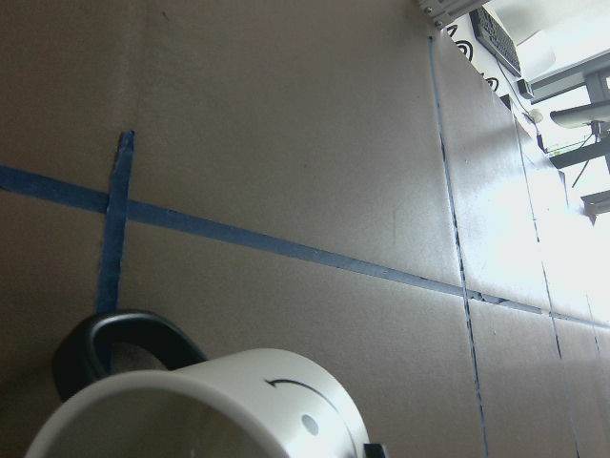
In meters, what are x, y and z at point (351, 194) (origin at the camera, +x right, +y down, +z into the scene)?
(0.037, -0.030, 0.356)

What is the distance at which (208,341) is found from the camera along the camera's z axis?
0.733ft

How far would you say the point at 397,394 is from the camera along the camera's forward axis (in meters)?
0.344

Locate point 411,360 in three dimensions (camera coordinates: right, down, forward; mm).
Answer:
(89, 108, 370)

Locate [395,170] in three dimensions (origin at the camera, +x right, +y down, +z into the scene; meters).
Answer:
(0.086, -0.058, 0.425)

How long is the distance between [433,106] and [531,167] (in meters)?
0.462

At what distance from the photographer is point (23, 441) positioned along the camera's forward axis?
0.510 feet

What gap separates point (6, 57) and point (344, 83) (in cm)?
26.7

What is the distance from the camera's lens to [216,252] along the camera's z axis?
0.788ft

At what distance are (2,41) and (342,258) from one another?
0.766 feet

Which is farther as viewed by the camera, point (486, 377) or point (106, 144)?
point (486, 377)

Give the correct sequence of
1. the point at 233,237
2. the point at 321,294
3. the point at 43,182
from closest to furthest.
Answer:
1. the point at 43,182
2. the point at 233,237
3. the point at 321,294

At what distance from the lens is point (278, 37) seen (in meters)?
0.327

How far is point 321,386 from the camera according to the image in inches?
6.14

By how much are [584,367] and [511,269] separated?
405 mm

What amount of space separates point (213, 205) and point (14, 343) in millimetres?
115

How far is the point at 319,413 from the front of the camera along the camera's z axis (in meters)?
0.134

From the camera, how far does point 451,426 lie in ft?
1.308

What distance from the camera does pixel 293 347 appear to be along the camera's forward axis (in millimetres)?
268

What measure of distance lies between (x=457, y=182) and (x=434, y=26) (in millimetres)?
232

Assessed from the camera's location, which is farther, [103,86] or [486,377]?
[486,377]

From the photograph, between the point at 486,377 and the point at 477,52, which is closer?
the point at 486,377

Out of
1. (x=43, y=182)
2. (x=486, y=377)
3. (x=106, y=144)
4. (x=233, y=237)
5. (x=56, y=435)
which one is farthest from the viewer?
(x=486, y=377)
